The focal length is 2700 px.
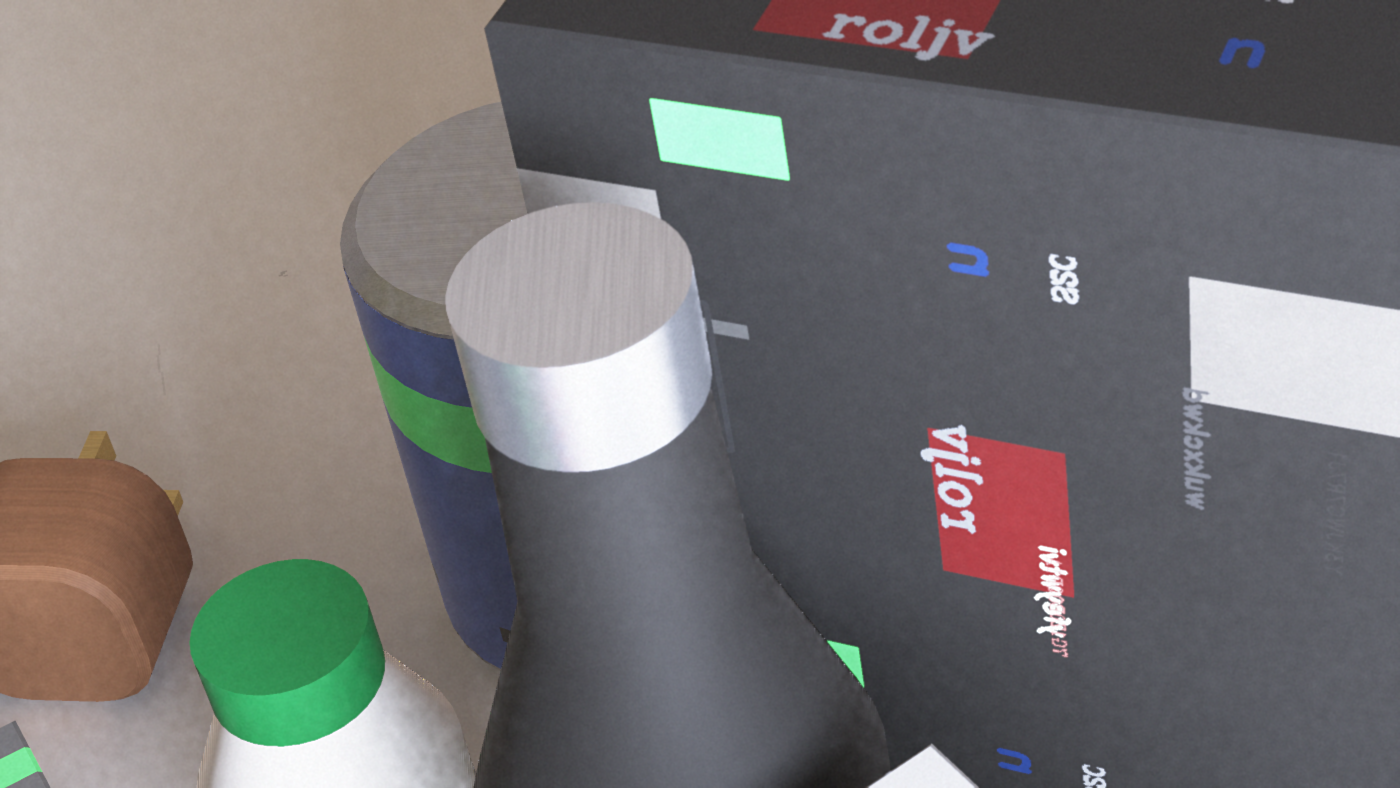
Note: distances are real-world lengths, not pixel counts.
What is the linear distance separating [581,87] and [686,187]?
0.019 m

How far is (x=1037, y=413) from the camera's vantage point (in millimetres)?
353

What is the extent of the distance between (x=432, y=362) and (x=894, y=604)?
6.08 inches

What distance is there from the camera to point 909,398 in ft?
1.185

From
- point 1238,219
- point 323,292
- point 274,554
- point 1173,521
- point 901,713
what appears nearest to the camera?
point 1238,219

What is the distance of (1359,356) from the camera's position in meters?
0.325

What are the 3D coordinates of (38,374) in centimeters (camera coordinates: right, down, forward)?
(-16.9, -0.5, 68.7)

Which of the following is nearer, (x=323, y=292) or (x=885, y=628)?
(x=885, y=628)

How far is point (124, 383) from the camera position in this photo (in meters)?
0.679

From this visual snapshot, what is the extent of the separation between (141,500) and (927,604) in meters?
0.254

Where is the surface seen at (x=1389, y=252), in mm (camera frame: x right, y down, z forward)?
(80, -16, 312)

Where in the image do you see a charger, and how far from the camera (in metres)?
[86, 575], 0.571 metres

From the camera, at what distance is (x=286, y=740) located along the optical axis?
44.1cm

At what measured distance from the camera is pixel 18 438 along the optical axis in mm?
670

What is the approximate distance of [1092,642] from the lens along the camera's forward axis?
14.99 inches

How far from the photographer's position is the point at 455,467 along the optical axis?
0.540 m

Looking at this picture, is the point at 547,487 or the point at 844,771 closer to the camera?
the point at 547,487

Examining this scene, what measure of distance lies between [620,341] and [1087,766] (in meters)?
0.126
